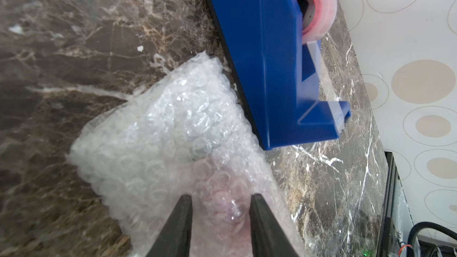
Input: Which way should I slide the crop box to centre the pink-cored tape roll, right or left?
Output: Right.
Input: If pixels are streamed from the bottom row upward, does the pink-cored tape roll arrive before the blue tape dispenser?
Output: No.
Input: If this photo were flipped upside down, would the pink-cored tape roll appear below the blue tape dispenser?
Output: Yes.
